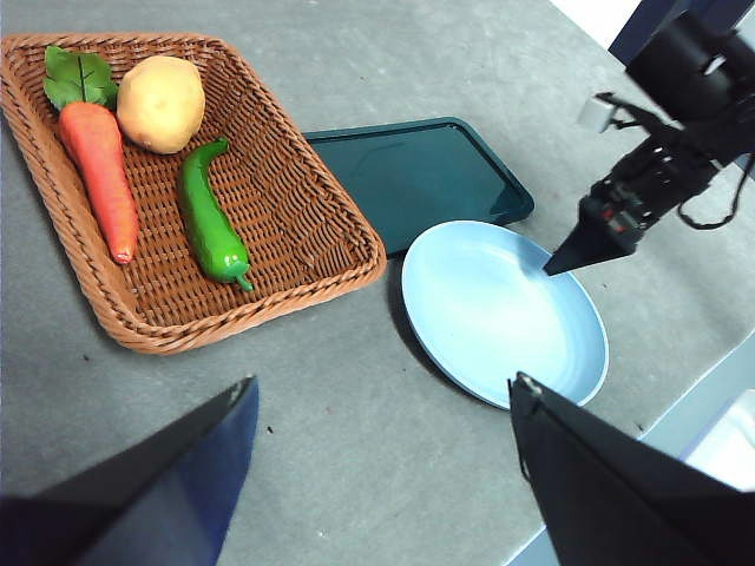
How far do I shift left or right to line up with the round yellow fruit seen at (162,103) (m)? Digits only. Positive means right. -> -0.171
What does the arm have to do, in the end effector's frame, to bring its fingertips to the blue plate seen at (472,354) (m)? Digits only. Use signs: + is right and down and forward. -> 0.072, 0.141, 0.284
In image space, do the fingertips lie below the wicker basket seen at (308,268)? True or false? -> true
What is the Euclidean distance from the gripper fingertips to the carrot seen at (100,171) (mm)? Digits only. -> 333
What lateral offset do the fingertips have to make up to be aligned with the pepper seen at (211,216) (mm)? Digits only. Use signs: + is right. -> -126
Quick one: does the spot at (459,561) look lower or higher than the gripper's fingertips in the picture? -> lower
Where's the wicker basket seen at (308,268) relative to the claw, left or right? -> left
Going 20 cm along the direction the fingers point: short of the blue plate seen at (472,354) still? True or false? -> true
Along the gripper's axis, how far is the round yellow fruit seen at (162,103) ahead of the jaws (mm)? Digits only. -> 317
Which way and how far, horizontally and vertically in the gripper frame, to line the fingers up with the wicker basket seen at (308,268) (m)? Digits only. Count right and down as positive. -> -0.063, 0.067
